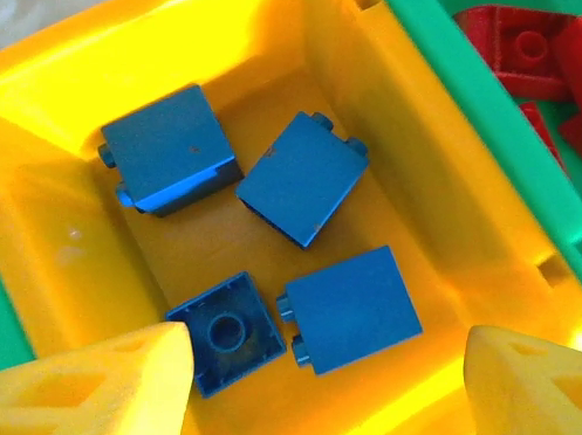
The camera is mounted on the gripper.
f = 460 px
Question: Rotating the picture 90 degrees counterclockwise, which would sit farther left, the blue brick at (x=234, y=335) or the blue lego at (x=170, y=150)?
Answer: the blue lego

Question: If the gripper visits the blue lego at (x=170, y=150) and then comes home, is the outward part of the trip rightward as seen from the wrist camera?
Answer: no

